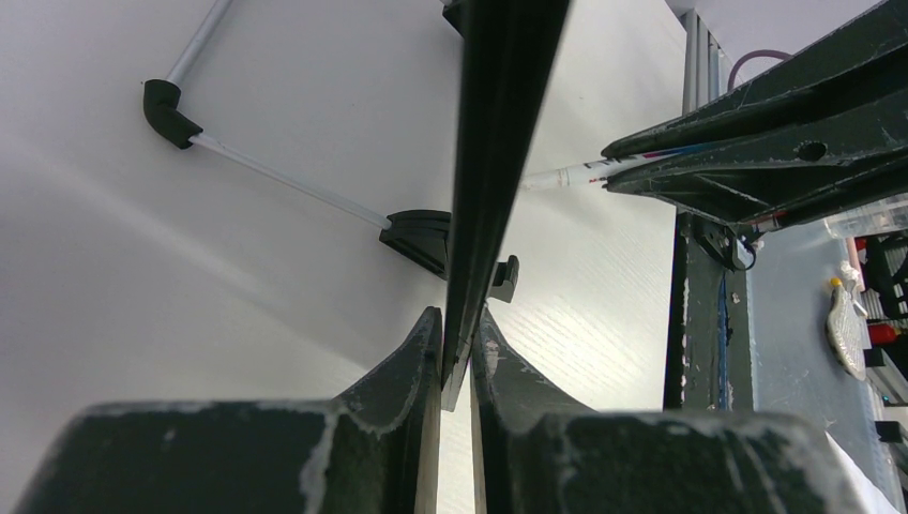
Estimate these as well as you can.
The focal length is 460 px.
Prompt: Should the hand be moved left or right to match up with the marker located at 594,171?
Response: right

